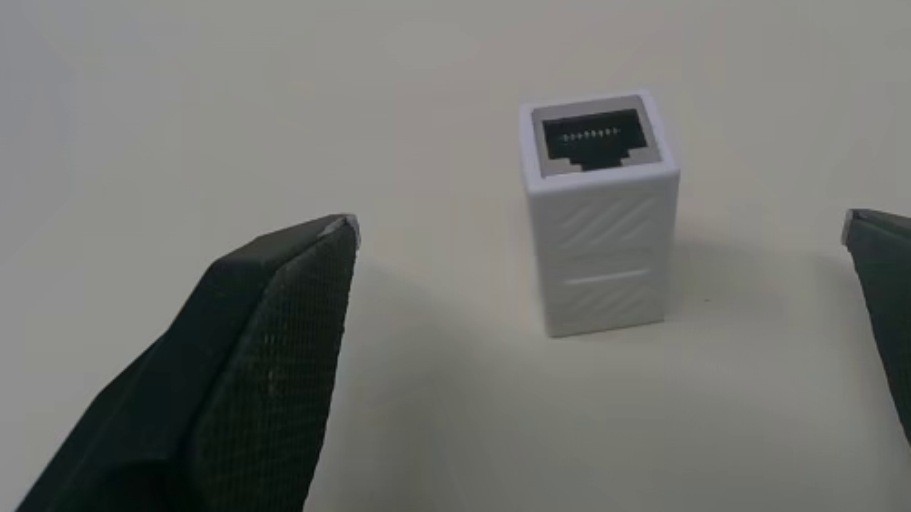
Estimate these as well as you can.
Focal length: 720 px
> Grasp planning: width of the white coupler at x=601, y=253? A rough figure will do.
2 cm
> What's the camera's distance to the white coupler at x=601, y=253? A rough figure will do.
10 cm
